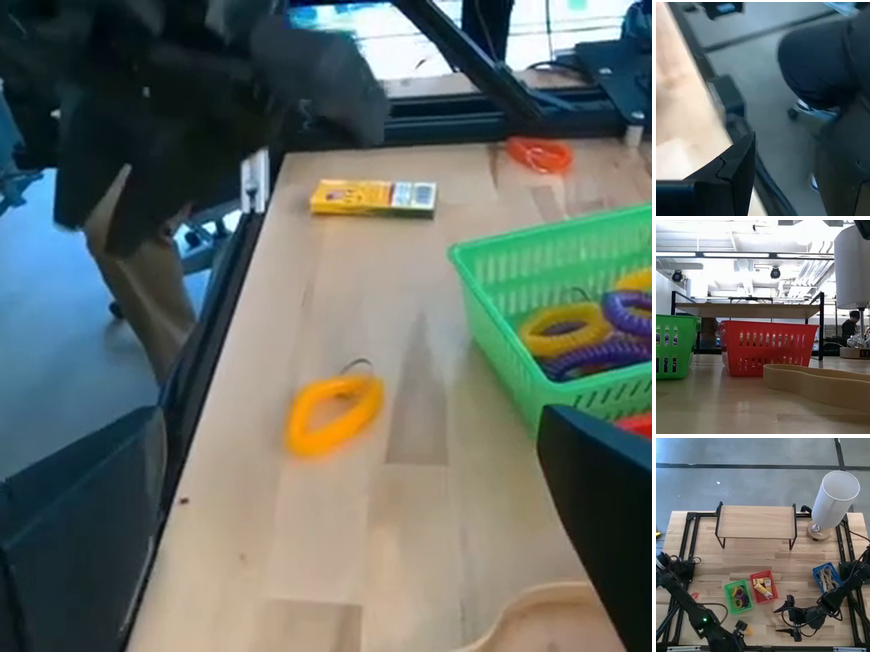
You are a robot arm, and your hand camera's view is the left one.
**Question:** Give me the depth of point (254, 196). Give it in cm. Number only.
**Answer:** 48.9

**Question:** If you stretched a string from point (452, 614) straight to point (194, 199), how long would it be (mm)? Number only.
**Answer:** 196

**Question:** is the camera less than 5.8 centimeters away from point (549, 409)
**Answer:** no

